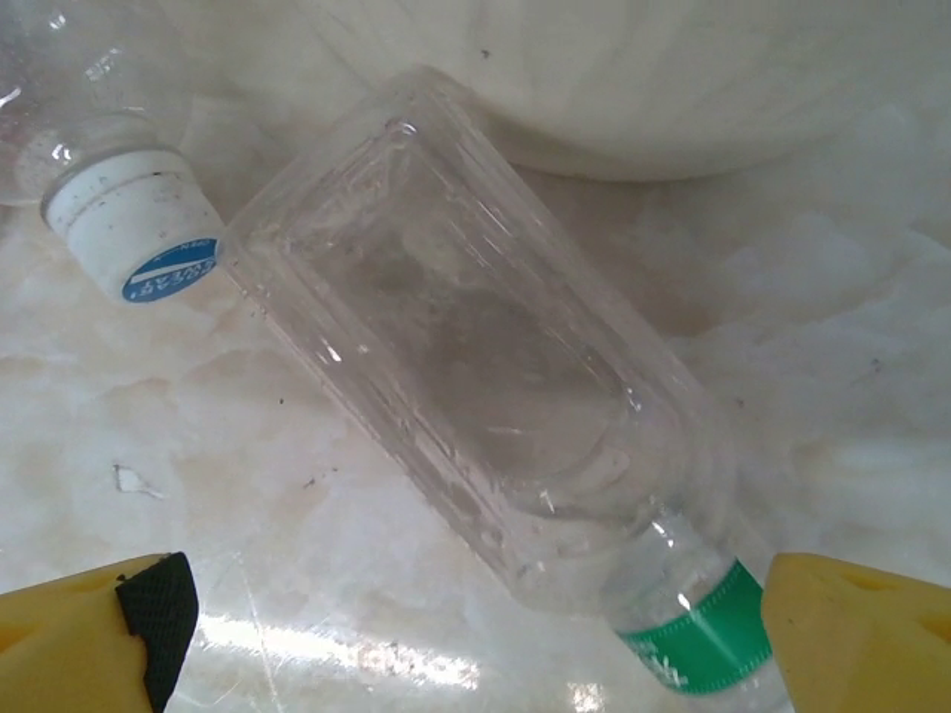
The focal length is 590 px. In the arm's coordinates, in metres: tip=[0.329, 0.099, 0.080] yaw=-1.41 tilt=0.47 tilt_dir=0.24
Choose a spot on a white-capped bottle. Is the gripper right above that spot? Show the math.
White-capped bottle: at (134, 223)
Spot straight below the gripper: (487, 492)
Error right in the image ≈ -0.071 m
Error up in the image ≈ 0.064 m
Image right, in the arm's axes = (cos(yaw), sin(yaw)) = (cos(-1.41), sin(-1.41)) = (0.160, -0.987)
Image up, in the arm's axes = (-sin(yaw), cos(yaw)) = (0.987, 0.160)
Move = error right · image right + error up · image up = -0.071 · (0.160, -0.987) + 0.064 · (0.987, 0.160) = (0.052, 0.080) m
Goal = tip + move = (0.329, 0.099) + (0.052, 0.080) = (0.381, 0.179) m
Distance to move = √(0.052² + 0.080²) = 0.095 m
Lined up (within 0.02 m)? 0.095 ≥ 0.02, so no
